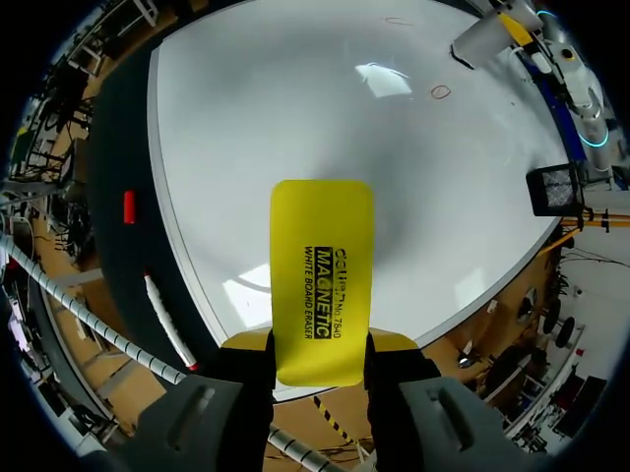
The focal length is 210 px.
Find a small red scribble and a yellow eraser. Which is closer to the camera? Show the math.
Small red scribble: at (440, 92), depth ≈ 17.9 cm
Yellow eraser: at (322, 218), depth ≈ 8.8 cm
Compare the depths: 8.8 < 17.9
Answer: yellow eraser
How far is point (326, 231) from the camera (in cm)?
8.7
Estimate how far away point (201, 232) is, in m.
0.174
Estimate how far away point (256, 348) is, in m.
0.077
